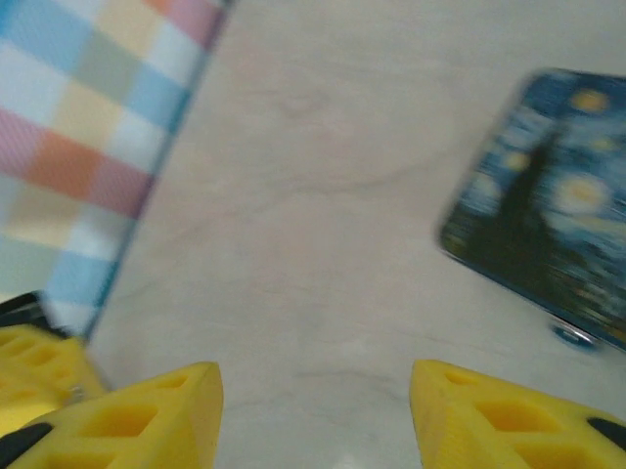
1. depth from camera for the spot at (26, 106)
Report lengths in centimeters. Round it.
56cm
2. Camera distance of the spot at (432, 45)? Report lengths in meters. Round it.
0.38m
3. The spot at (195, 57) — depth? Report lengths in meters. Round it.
0.73m
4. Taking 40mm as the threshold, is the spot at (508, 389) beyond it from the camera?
Yes
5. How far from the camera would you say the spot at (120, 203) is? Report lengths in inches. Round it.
27in
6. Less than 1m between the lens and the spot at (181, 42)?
Yes
